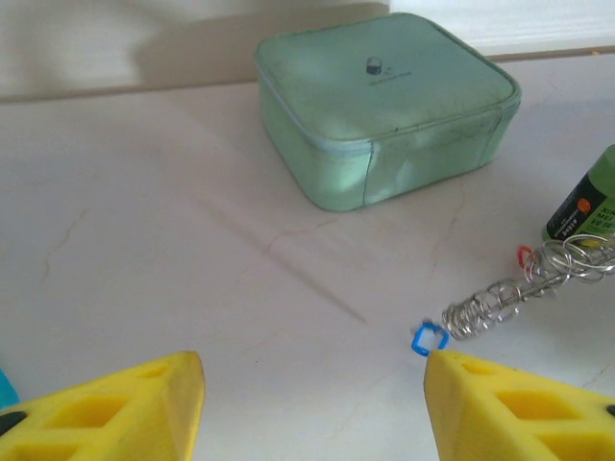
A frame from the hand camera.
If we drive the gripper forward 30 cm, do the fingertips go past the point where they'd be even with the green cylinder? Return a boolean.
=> True
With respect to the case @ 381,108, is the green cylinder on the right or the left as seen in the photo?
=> Right
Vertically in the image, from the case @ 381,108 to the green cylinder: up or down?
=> Down
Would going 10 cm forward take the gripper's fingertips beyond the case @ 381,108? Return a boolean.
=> False
